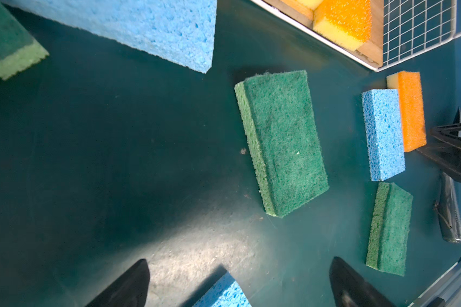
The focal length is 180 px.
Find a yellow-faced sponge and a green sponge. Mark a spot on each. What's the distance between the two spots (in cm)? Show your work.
Yellow-faced sponge: at (342, 17), depth ≈ 17.9 cm
Green sponge: at (274, 98), depth ≈ 15.3 cm
Gap in the image plane ≈ 11.0 cm
Depth gap = 17.9 - 15.3 = 2.6 cm
Total distance = √(gap in the image plane² + depth gap²) = √(11.0² + 2.6²) = 11.3 cm
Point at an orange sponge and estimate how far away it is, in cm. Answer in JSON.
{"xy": [405, 81], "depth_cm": 27.5}
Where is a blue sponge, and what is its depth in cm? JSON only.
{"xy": [380, 101], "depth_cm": 24.8}
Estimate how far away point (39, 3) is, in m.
0.092
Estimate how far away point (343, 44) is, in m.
0.203
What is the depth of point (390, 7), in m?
0.253
